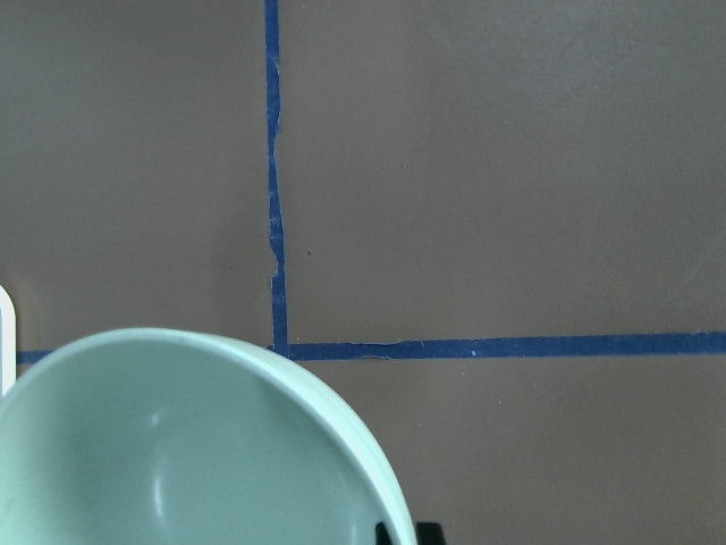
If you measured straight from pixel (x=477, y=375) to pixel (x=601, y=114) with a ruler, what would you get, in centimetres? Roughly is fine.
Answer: 14 centimetres
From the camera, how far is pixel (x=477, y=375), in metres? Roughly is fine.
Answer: 0.27 metres
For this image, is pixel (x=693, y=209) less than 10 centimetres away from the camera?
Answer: nope
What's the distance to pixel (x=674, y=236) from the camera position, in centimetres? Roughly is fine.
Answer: 24 centimetres
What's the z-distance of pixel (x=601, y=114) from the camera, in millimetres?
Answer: 258 millimetres
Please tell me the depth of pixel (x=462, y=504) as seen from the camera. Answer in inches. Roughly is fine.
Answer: 11 inches
